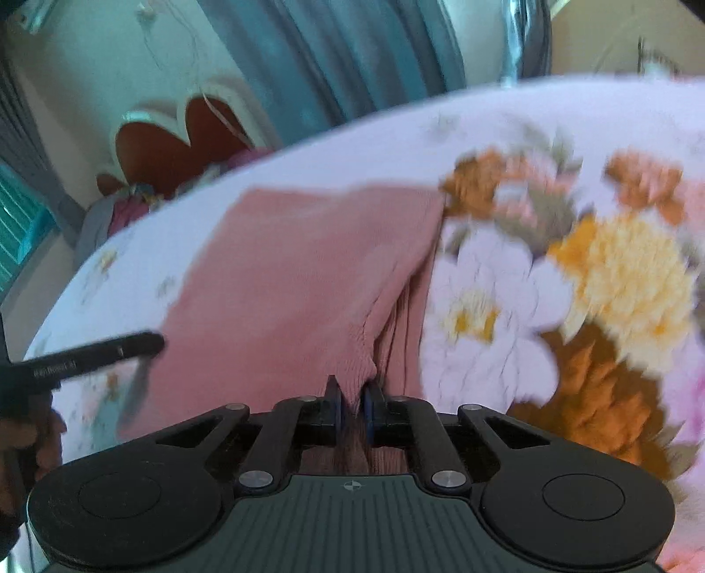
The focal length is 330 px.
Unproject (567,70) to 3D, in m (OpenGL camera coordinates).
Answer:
(0.794, 0.870, -0.769)

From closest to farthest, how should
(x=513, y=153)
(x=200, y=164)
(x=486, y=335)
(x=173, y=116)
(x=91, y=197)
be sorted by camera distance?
(x=486, y=335), (x=513, y=153), (x=173, y=116), (x=200, y=164), (x=91, y=197)

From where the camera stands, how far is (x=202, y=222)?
47.3 centimetres

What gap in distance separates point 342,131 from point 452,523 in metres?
0.517

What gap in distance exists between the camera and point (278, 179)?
0.441 meters

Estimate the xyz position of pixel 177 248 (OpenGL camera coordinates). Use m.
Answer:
(-0.273, 0.090, -0.457)

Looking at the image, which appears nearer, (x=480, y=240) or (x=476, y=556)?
(x=476, y=556)

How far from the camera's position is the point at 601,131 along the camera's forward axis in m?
0.245

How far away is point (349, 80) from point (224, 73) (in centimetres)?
57.4

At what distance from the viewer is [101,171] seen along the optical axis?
1.555m

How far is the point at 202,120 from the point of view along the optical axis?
1.263 metres

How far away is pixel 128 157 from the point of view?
4.763 ft

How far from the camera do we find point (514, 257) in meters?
0.216

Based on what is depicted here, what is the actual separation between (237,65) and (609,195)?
1365mm

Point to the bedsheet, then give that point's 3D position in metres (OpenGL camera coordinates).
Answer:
(573, 273), at (0.151, 0.022, -0.186)

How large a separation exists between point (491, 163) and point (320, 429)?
301 millimetres

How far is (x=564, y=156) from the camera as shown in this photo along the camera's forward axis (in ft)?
0.813

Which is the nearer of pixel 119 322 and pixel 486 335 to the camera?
pixel 486 335

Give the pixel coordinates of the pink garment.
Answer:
[304,273]
